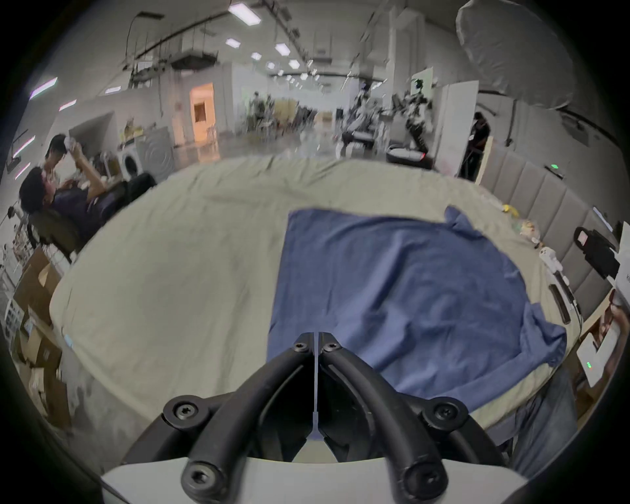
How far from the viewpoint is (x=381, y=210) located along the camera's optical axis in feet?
1.61

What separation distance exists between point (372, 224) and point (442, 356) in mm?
311

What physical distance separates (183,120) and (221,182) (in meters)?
7.56

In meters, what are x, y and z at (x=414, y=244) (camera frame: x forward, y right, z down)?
(0.376, 0.220, -0.018)

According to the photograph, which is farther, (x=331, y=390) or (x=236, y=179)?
(x=236, y=179)

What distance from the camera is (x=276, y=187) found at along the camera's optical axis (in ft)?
1.92

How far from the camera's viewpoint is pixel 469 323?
23.3 centimetres

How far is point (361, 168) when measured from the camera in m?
0.80

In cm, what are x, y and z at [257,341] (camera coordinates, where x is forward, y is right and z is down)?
(22.1, -7.6, 11.7)

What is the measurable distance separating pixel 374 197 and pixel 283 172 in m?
0.38

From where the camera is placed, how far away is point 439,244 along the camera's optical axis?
39.2 cm

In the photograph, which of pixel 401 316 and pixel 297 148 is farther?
pixel 297 148

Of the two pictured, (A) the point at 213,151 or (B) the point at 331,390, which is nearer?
(B) the point at 331,390

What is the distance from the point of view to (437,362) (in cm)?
19.1

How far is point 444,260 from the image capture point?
353mm

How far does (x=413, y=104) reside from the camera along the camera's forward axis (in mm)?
1842

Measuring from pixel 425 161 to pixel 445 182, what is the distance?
1921mm

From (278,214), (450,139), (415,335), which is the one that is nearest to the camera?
(415,335)

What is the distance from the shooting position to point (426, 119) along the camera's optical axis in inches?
73.05

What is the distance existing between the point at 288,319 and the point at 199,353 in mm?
137

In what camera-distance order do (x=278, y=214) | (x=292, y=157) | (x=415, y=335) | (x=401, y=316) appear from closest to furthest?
(x=415, y=335) < (x=401, y=316) < (x=278, y=214) < (x=292, y=157)

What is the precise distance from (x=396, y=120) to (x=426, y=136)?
28.24 inches

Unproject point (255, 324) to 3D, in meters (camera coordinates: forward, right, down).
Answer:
(0.239, -0.084, 0.099)
